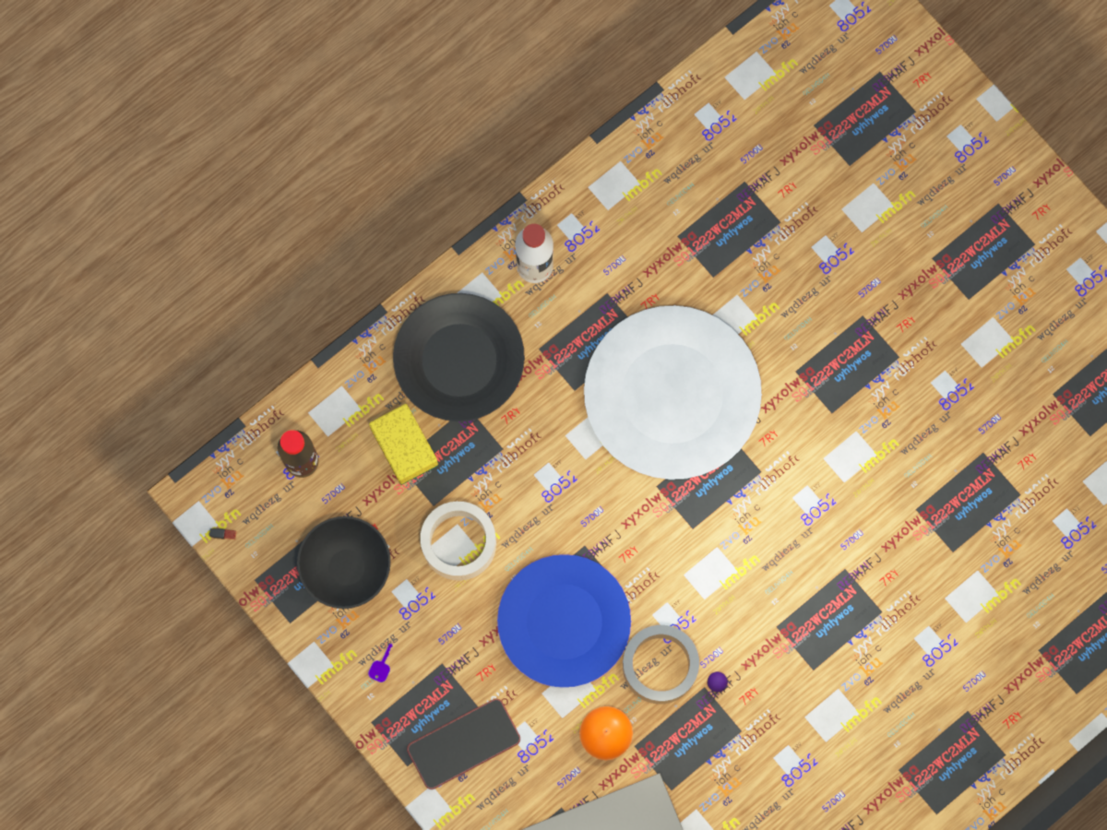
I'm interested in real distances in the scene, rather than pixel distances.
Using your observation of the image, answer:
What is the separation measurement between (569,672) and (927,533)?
20.50 inches

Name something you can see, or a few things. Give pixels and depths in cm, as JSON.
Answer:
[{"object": "phone", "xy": [463, 743], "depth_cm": 364.8}, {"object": "plate", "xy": [458, 357], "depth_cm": 375.6}]

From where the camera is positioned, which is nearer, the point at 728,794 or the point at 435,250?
the point at 728,794

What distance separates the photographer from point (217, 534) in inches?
145.62

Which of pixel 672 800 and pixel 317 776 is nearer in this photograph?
pixel 672 800

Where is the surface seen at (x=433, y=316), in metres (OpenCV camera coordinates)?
(-0.165, -0.135, 3.758)

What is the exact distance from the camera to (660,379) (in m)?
3.749

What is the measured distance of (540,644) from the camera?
3678 millimetres

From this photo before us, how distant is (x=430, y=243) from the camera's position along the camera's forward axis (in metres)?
4.524

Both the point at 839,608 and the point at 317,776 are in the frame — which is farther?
the point at 317,776

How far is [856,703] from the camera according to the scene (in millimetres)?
3666

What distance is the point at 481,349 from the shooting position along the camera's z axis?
3.758 m

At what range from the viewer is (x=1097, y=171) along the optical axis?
4.547m

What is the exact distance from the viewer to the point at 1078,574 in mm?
3700

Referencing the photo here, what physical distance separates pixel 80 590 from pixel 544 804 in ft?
3.609

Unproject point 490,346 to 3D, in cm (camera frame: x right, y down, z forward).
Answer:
(-8.7, -9.4, 375.9)

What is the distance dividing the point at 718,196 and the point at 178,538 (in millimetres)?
1155

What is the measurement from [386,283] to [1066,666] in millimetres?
1389
